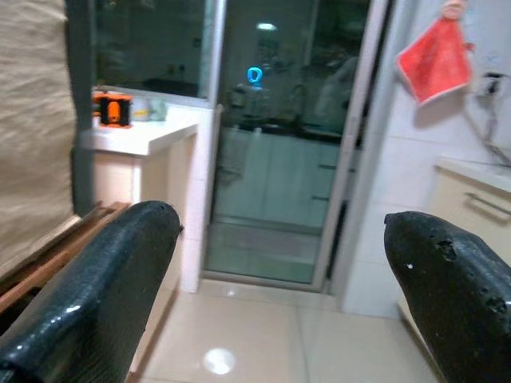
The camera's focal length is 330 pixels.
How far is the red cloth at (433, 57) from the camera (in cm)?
107.0
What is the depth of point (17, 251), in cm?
43.4
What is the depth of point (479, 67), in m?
1.063
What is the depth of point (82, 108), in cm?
55.3
